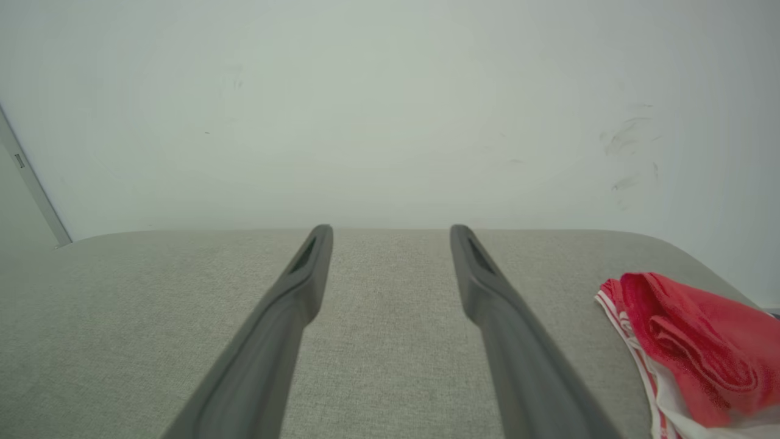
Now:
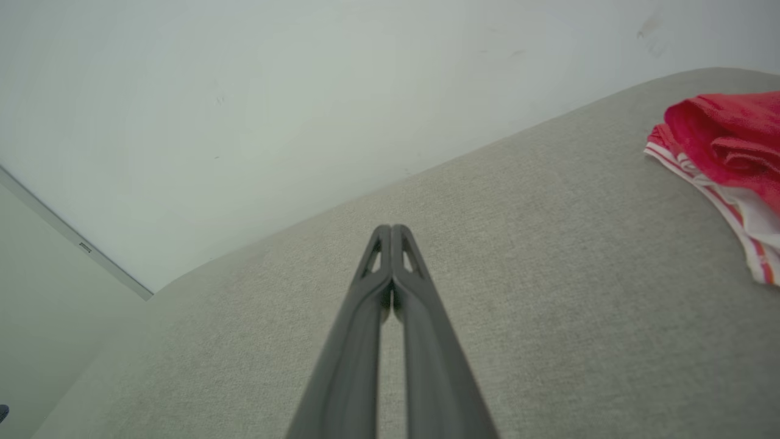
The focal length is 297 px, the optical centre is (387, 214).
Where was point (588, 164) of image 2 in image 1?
[547, 288]
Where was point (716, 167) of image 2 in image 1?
[648, 338]
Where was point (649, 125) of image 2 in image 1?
[604, 275]
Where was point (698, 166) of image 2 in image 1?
[634, 330]
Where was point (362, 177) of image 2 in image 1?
[341, 209]
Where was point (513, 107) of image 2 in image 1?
[496, 204]
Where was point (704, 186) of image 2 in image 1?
[634, 349]
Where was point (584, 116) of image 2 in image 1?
[553, 240]
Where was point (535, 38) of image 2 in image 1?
[533, 156]
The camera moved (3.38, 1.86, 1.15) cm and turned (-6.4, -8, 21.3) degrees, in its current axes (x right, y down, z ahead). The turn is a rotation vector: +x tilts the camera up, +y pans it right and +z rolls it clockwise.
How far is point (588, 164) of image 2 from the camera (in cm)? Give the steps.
In image 1: (547, 288)
Lens distortion: small
With the camera's turn undone = (547, 288) rotated by (6.4, 8, -21.3) degrees = (614, 184)
Disparity in x = 614 - 588 = 26 px
Pixels from centre = 614 - 387 = 227 px
Depth = (focal length * move right - pixels from centre * move ahead) / disparity = (297 * 3.38 - 227 * 1.15) / 26 = (1003.86 - 261.05) / 26 = 742.81 / 26 = 28.6 cm
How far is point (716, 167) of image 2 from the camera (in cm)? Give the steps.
In image 1: (648, 338)
Lens distortion: too large to triangulate
Depth by eye: about 18.2 cm
